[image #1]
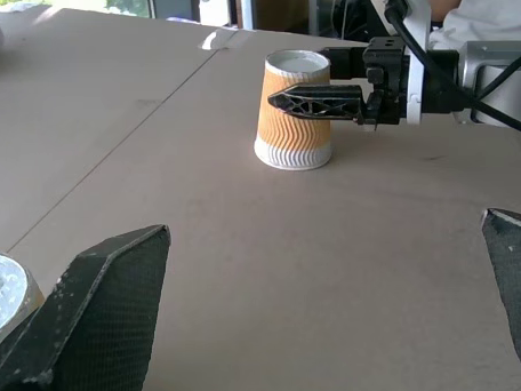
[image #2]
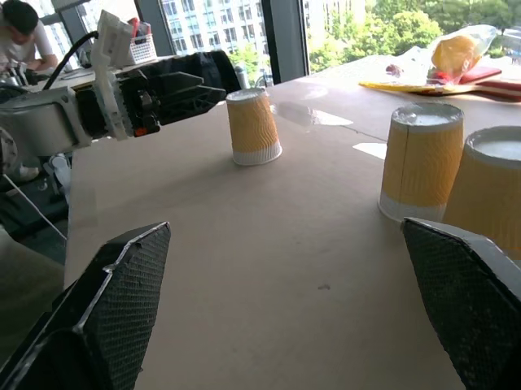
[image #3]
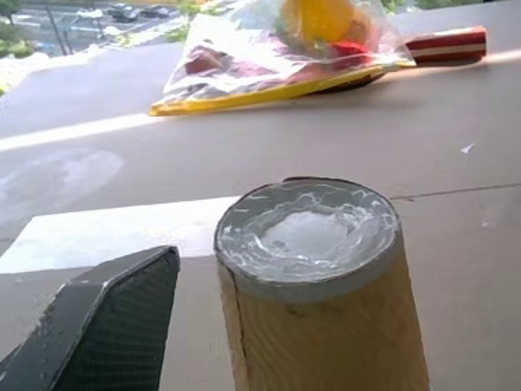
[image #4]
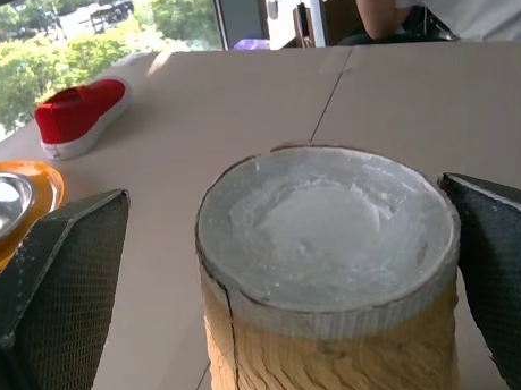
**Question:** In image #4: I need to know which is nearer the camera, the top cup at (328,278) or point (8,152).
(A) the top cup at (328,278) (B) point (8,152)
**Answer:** A

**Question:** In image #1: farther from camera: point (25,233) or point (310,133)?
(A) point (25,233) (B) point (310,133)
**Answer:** B

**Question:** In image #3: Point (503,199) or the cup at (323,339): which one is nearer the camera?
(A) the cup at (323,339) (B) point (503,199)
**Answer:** A

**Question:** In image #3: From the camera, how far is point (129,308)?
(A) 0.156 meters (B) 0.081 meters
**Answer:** B

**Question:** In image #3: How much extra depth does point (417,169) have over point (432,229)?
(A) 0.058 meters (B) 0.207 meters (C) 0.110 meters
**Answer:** A

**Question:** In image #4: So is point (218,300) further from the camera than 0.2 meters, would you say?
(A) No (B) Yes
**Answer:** A

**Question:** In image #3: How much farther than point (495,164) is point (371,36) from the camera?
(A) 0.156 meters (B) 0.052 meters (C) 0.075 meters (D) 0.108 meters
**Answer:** A

